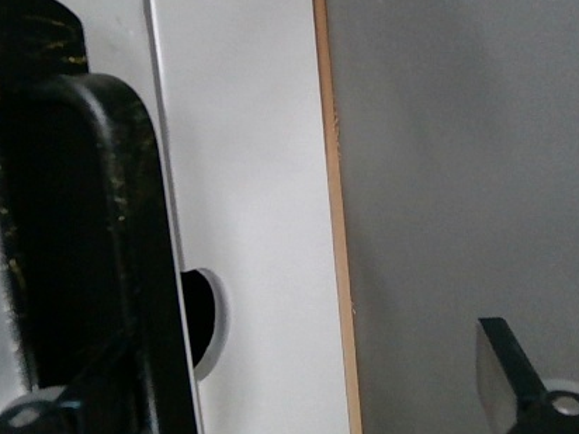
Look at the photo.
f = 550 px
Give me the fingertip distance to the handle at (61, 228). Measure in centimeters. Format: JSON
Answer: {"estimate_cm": 8.1}
